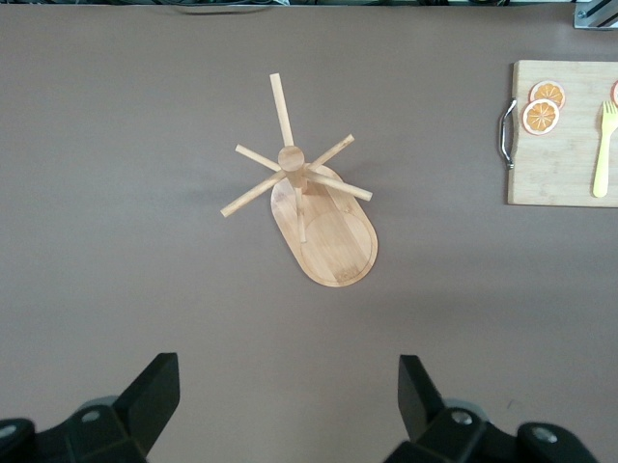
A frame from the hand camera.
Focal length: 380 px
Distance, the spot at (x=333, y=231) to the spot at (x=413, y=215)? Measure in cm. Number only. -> 14.0
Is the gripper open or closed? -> It is open.
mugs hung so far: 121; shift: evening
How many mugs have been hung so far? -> So far, 121 mugs have been hung.
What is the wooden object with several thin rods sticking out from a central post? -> It looks like a wooden stand or rack with pegs, mounted on an oval base.
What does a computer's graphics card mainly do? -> It mainly produces the images that are shown on the screen.
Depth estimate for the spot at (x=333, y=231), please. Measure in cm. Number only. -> 62.9
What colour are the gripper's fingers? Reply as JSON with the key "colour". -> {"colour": "black"}
